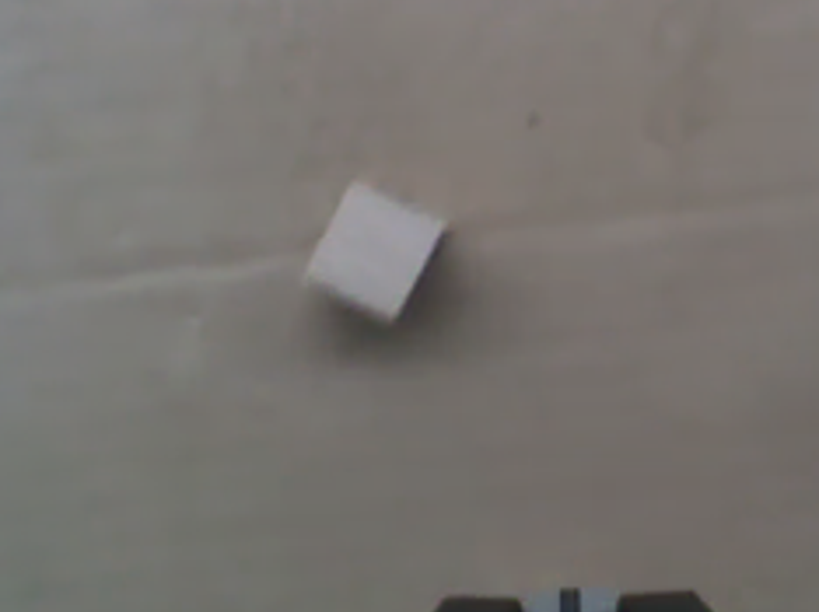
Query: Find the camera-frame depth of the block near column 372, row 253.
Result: I'd estimate 30.1 cm.
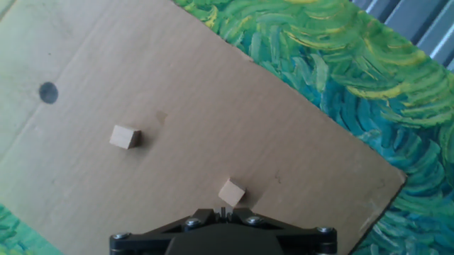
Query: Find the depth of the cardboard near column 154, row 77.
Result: I'd estimate 33.4 cm.
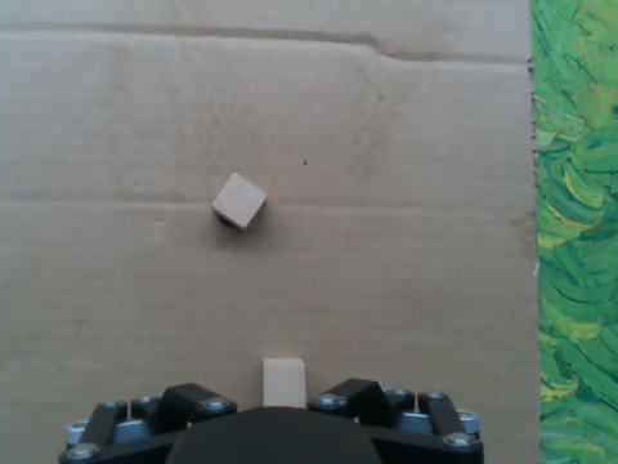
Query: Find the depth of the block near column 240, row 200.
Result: I'd estimate 27.7 cm.
